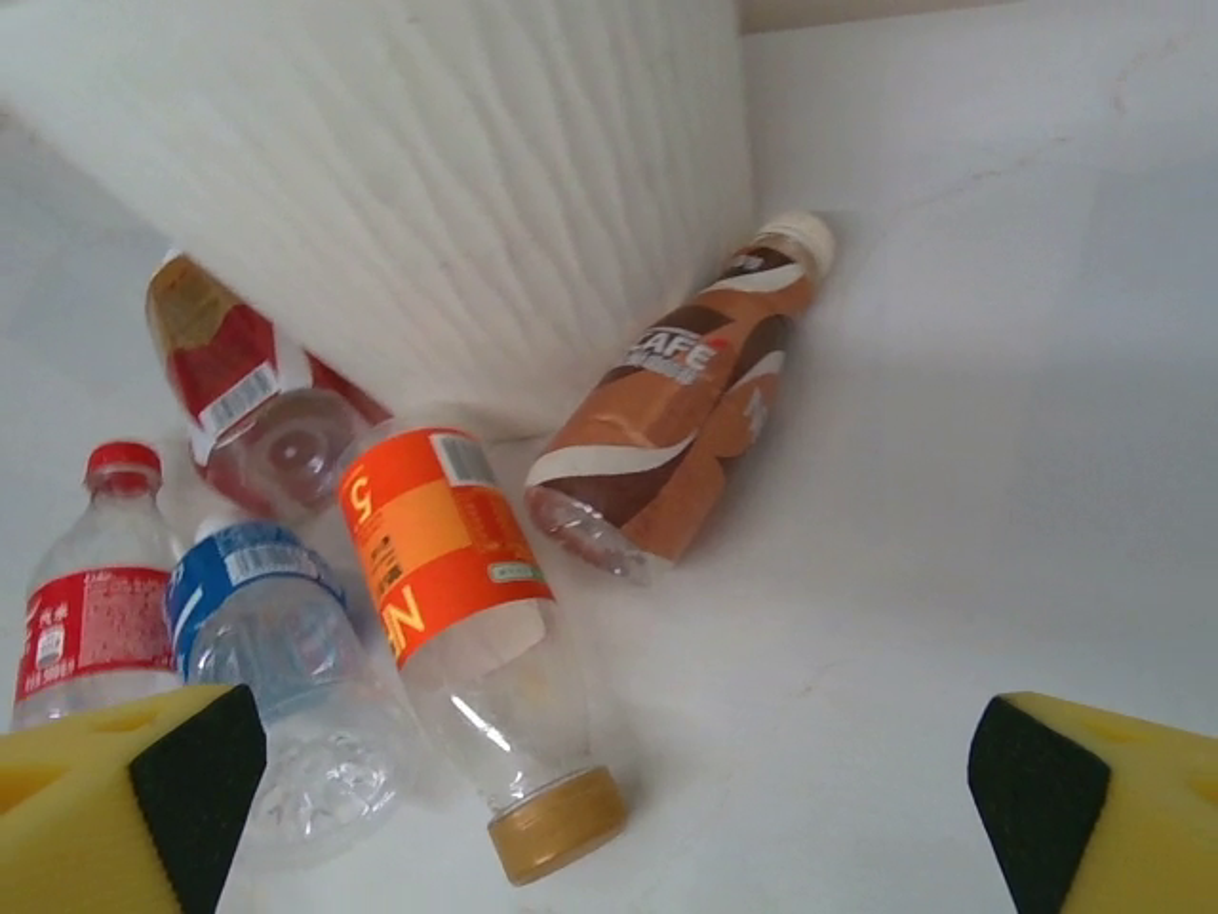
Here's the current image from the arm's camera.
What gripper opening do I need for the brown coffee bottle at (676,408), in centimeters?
I'd estimate 5.3 cm.

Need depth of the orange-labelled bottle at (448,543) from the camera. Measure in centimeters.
It's about 24.5 cm away.

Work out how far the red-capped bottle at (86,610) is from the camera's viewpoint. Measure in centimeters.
28.3 cm, roughly.

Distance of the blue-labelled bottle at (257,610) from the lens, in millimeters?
Around 257 mm.

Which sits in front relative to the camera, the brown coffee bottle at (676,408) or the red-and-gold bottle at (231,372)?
The brown coffee bottle is in front.

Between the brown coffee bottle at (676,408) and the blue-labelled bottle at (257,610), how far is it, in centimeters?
Approximately 16.0 cm.

